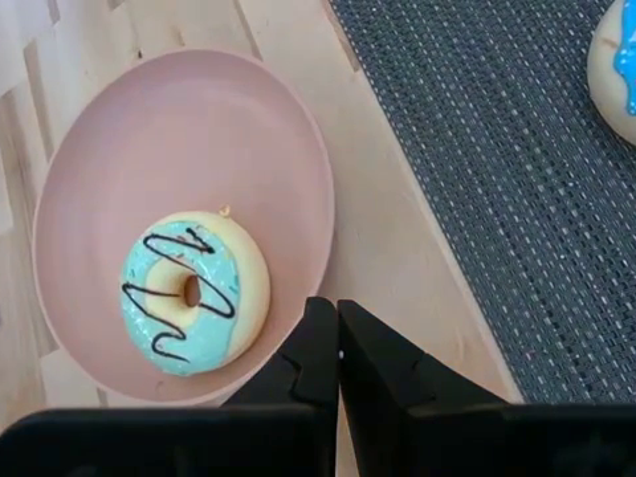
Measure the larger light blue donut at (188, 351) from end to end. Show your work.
Physical size ≈ 7.5 cm
Endpoints: (180, 221), (180, 374)
Apparent size = 374 - 221 = 153 px
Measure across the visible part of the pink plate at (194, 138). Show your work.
Physical size ≈ 18.9 cm
Endpoints: (72, 356), (294, 96)
Apparent size = sqrt((294 - 72)^2 + (356 - 96)^2) = 342 px
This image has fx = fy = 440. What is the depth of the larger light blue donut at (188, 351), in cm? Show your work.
Depth = focal length * physical size / apparent size = 440 * 7.5 / 153 = 21.6 cm
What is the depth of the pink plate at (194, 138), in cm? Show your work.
Depth = focal length * physical size / apparent size = 440 * 18.9 / 342 = 24.3 cm
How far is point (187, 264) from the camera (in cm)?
21.1
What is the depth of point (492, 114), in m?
0.201
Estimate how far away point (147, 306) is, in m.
0.217
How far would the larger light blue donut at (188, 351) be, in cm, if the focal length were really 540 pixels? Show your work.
Depth = focal length * physical size / apparent size = 540 * 7.5 / 153 = 26.5 cm
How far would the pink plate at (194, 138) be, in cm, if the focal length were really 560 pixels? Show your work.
Depth = focal length * physical size / apparent size = 560 * 18.9 / 342 = 30.9 cm
